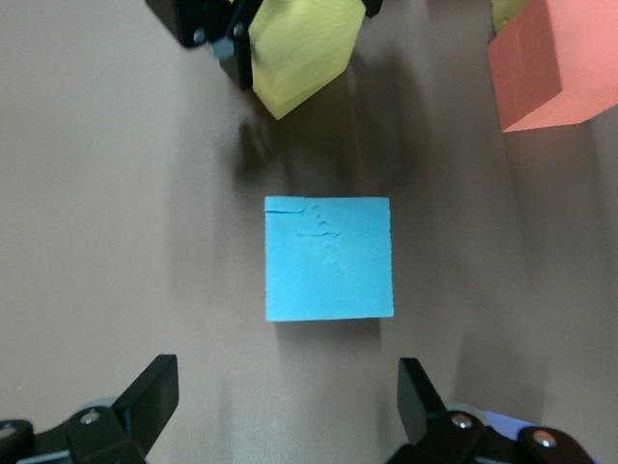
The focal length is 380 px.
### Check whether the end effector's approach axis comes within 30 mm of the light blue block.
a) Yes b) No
b

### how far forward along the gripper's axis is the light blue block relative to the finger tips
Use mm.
21 mm

